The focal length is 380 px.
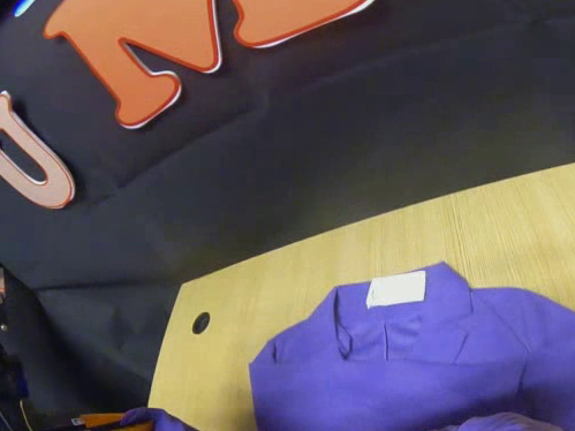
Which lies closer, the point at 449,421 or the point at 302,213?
the point at 449,421

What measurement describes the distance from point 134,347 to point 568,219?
112.7 cm

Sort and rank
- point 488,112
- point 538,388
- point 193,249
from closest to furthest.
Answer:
point 538,388, point 488,112, point 193,249

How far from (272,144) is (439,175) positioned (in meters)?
0.26

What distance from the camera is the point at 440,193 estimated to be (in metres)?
0.56

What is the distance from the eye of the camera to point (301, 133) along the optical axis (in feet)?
1.56

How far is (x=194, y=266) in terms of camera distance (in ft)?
2.61

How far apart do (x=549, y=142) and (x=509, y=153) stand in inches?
2.50

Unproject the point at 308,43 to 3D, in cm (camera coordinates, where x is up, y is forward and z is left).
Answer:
(20.8, 36.3, -0.1)

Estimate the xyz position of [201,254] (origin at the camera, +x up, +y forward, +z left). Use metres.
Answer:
(-0.079, 0.749, 0.181)

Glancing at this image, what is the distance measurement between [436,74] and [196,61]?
0.892ft

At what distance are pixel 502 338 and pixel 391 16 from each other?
416mm

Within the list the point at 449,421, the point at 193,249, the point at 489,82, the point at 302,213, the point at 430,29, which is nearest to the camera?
the point at 449,421

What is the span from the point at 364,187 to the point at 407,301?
213 mm

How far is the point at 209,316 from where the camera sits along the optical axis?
73.0 centimetres

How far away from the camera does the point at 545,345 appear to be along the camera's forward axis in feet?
0.97

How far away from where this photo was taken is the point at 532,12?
0.28 metres

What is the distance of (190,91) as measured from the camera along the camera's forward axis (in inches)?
16.64

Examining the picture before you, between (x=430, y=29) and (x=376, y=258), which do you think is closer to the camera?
(x=430, y=29)

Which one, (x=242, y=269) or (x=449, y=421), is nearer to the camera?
(x=449, y=421)

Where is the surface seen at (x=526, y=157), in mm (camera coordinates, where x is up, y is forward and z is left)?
(114, 469, -343)

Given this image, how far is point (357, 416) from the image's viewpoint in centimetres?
36.2

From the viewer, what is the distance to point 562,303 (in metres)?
0.32
